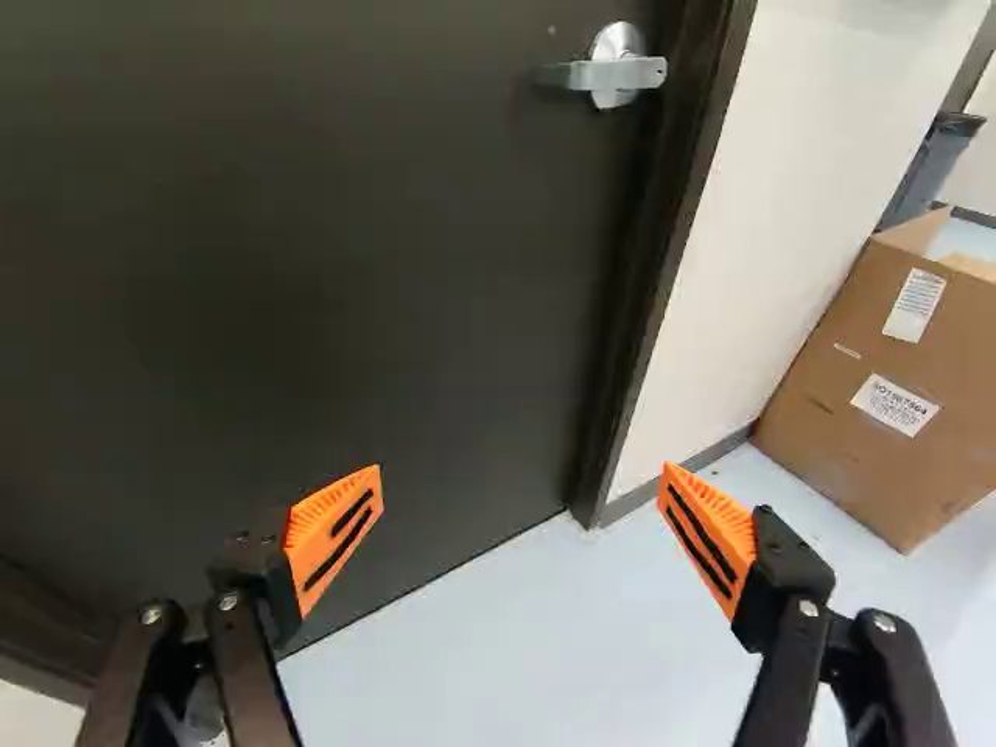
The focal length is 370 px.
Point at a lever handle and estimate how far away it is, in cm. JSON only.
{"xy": [609, 70], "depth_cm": 36.5}
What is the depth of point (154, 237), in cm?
32.0
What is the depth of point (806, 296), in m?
0.884
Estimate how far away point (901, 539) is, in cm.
98.5
